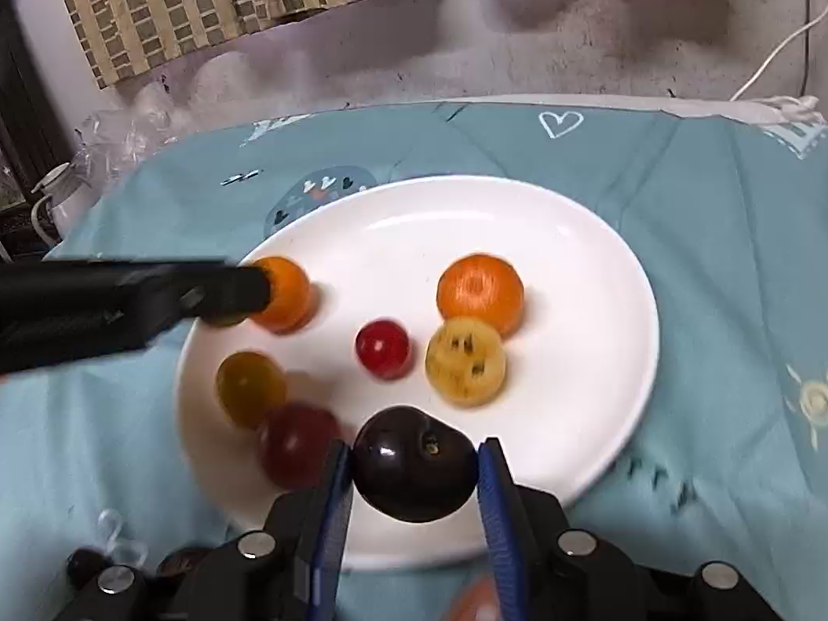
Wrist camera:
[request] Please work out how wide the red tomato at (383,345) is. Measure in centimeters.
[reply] about 3.1cm
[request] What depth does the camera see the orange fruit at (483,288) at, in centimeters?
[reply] about 23.3cm
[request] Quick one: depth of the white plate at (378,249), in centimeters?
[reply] about 31.8cm
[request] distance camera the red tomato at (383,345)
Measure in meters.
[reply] about 0.237m
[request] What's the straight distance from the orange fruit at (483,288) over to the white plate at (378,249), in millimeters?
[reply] about 108mm
